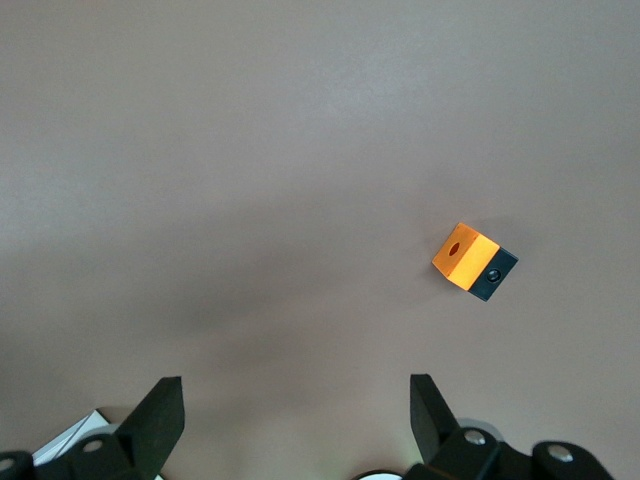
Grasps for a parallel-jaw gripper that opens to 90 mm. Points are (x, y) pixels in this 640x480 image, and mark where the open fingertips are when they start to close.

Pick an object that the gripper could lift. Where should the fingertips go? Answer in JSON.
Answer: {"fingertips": [[463, 291], [489, 232]]}

